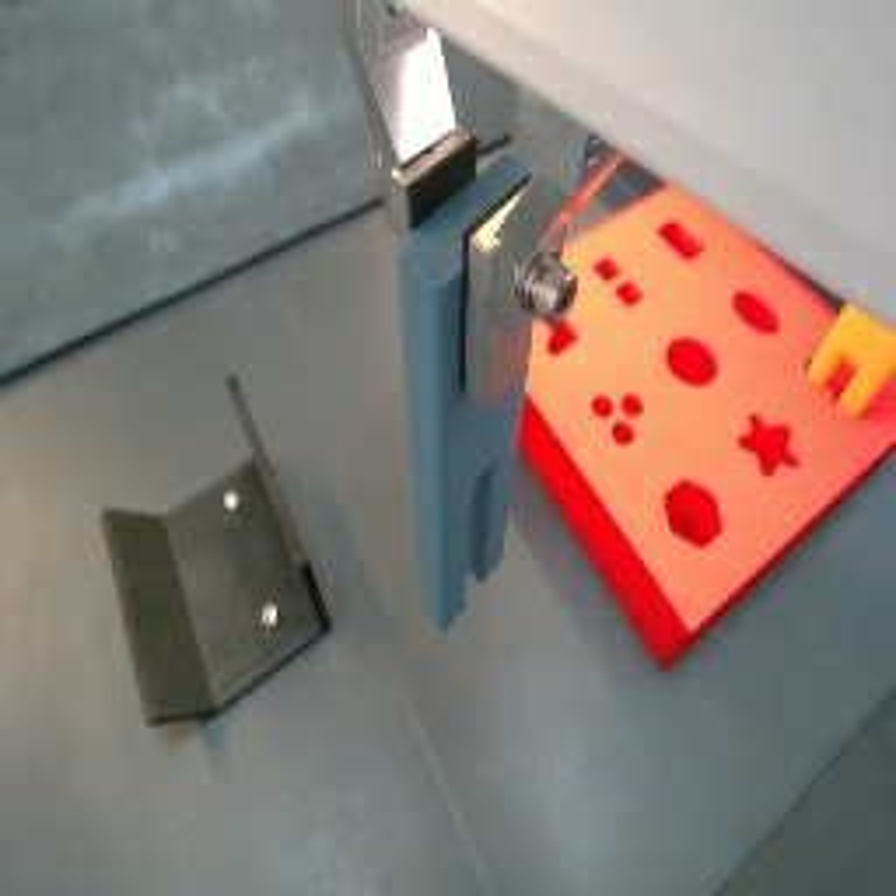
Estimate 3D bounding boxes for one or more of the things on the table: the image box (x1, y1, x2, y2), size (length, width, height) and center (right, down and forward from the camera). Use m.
1. black metal bracket: [105, 378, 329, 724]; [0.117, 0.106, 0.057]; [-0.150, 0.056, 0.344] m

